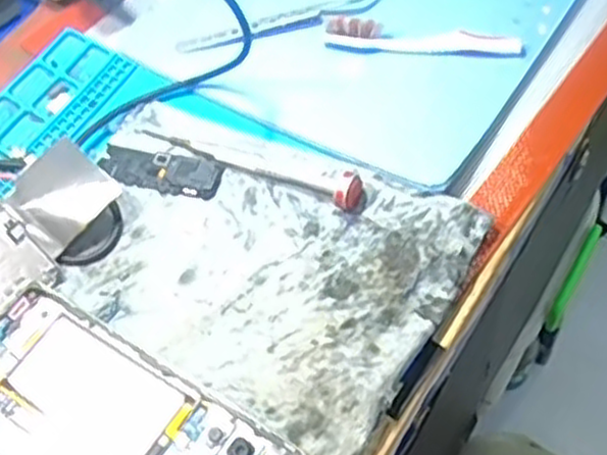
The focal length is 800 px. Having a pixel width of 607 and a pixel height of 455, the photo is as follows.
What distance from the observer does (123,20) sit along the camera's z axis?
483 mm

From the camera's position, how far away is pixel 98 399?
1.102 ft

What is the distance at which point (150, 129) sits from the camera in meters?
0.42

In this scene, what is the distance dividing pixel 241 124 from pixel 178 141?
0.111 ft

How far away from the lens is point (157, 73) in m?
0.44

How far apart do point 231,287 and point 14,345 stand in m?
0.10

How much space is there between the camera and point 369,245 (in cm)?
37.3

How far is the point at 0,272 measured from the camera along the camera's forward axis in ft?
1.24

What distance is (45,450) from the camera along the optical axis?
1.067ft

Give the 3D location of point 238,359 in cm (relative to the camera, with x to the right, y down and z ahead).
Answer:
(-2.8, 5.7, 34.6)

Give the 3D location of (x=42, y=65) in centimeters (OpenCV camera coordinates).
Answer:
(-14.7, -9.1, 45.2)

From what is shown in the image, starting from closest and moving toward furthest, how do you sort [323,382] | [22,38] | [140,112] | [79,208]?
[323,382] → [79,208] → [140,112] → [22,38]

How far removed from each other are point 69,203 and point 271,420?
145 mm

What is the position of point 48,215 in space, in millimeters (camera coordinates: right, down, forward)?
(-121, -6, 383)

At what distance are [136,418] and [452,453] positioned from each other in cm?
30.3

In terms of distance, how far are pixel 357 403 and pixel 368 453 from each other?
0.072 feet

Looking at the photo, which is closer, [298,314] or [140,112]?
[298,314]

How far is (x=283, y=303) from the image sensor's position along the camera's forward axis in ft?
1.18

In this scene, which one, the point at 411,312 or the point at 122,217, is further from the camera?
the point at 122,217

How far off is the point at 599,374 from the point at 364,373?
4.315 feet

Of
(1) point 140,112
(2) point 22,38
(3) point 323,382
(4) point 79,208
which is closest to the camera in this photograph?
(3) point 323,382

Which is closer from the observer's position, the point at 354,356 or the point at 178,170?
the point at 354,356

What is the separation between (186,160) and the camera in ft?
1.34
